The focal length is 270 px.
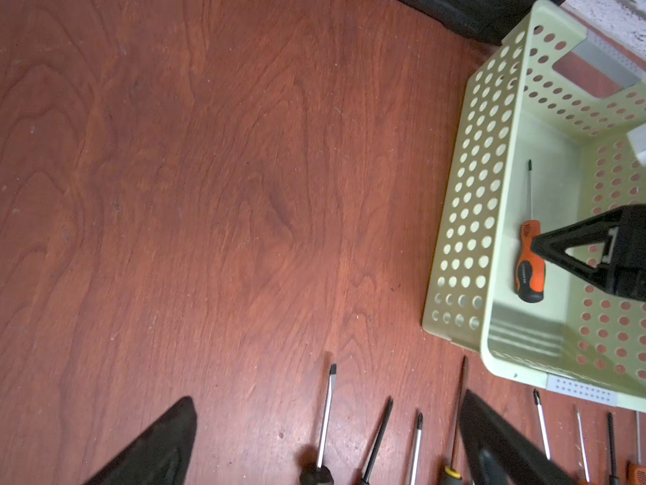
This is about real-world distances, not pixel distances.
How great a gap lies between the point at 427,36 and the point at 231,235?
293mm

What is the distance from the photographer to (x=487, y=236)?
0.20 m

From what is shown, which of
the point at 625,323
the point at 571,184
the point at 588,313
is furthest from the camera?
the point at 571,184

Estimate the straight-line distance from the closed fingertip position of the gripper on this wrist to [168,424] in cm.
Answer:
5.0

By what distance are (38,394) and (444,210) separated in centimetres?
34.9

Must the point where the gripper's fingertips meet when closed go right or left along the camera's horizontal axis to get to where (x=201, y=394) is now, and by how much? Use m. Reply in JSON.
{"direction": "left", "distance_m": 0.096}

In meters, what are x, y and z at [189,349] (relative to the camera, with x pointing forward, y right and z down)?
(0.211, -0.102, 0.077)

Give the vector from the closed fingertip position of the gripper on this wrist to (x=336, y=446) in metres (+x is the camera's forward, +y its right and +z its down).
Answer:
(0.136, 0.009, 0.113)

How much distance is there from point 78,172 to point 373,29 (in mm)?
293

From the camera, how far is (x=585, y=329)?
290mm

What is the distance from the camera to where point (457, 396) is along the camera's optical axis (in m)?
0.27

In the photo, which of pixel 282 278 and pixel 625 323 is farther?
pixel 625 323

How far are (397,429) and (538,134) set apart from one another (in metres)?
0.36

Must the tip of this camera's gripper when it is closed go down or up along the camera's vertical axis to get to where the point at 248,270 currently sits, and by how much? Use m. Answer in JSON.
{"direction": "up", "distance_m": 0.030}

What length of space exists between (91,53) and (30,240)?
13.8 cm

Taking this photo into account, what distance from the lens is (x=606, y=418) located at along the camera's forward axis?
1.025ft

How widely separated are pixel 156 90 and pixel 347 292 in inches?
8.79

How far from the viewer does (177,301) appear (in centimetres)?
21.2

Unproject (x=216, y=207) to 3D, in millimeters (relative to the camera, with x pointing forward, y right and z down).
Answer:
(227, -88, -27)

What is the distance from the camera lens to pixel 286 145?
0.815 ft

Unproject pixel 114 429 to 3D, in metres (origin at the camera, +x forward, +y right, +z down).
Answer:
(0.193, -0.146, 0.123)

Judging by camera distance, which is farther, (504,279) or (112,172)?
(504,279)

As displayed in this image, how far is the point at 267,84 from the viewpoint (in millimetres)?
250

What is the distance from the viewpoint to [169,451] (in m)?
0.07

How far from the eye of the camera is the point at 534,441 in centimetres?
28.2

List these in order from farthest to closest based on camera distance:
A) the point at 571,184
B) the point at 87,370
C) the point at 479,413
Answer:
the point at 571,184
the point at 87,370
the point at 479,413

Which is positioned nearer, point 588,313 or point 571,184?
point 588,313
